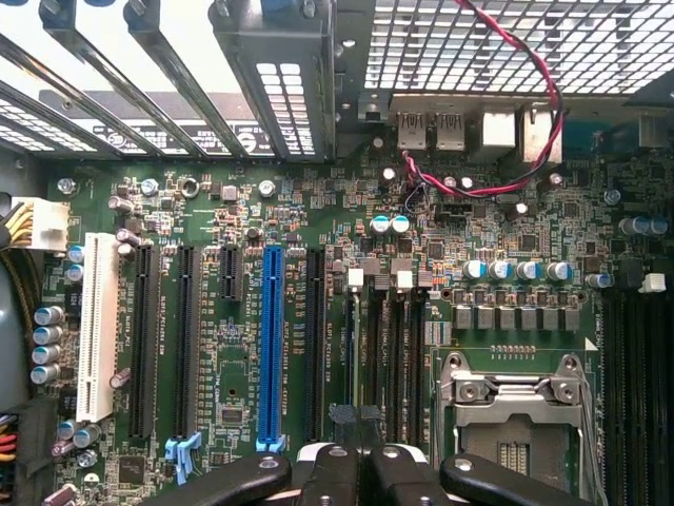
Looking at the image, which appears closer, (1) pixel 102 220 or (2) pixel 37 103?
(2) pixel 37 103

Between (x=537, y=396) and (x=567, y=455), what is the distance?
3.3 centimetres

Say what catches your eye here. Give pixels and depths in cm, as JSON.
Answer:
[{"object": "CPU socket", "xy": [513, 406], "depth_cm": 19.2}, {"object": "motherboard", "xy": [242, 227], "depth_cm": 20.5}]

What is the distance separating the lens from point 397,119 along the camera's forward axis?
191mm

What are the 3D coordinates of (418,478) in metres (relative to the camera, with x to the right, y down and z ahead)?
(0.017, 0.045, 0.085)

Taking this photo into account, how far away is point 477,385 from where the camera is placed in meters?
0.195

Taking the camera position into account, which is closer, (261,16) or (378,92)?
(261,16)

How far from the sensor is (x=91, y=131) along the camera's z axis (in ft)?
0.558

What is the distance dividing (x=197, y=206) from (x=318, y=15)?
130mm

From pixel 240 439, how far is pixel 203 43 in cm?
17.1

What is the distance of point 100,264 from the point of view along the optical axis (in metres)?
0.191

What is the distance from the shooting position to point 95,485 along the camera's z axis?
0.650ft

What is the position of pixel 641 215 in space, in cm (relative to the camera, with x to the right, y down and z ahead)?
(15.3, -2.1, 20.5)

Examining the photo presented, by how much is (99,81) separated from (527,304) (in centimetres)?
19.8

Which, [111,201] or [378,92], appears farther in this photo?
[111,201]

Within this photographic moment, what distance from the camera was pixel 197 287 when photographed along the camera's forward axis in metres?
0.200

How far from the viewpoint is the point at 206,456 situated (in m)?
0.199

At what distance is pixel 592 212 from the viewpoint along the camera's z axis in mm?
205
